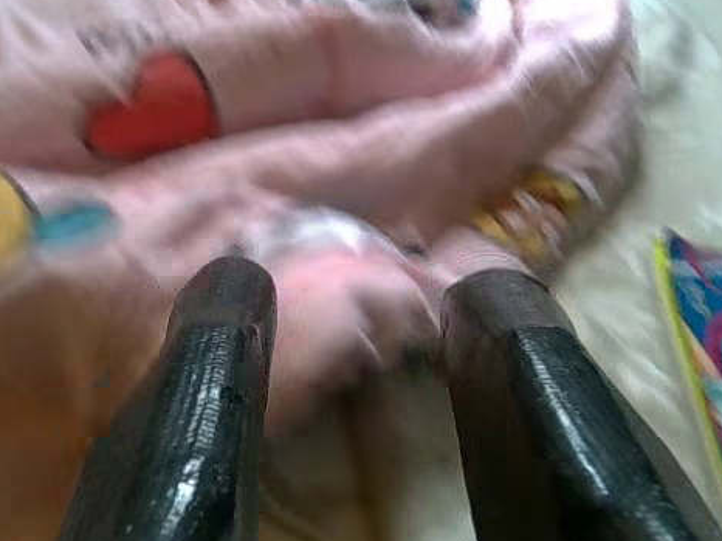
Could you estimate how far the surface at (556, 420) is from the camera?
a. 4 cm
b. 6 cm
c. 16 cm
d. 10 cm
b
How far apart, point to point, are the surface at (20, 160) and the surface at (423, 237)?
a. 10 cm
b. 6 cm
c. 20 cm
c
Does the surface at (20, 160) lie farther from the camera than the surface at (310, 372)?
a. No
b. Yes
b
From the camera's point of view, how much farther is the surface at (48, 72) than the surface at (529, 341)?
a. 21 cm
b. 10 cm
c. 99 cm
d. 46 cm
a
